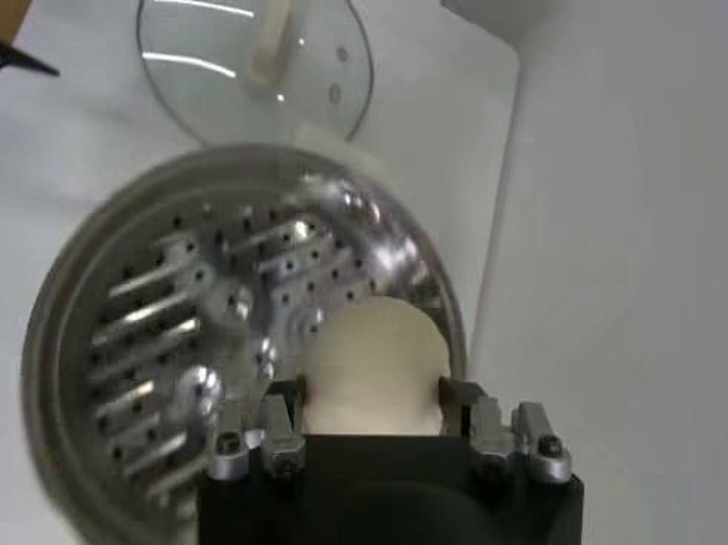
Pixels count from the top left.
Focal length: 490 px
Depth of the point at (703, 412) from the viewer (cm)? Number only. Answer: 36.8
Give me the depth of the point at (670, 348). Use cm. Number only. Answer: 40.5
What's the camera's distance to the point at (712, 138) (cm)? Number only. Answer: 43.0
